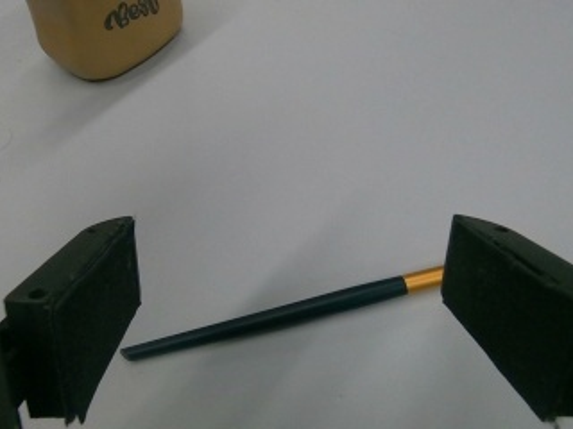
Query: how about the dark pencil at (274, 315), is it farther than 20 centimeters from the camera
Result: no
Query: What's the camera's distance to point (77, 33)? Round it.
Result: around 19 centimeters
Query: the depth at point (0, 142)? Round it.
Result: around 20 centimeters
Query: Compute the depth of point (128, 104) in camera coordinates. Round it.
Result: around 21 centimeters
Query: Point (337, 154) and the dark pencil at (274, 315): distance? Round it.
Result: around 8 centimeters
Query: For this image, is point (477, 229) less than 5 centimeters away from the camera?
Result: no
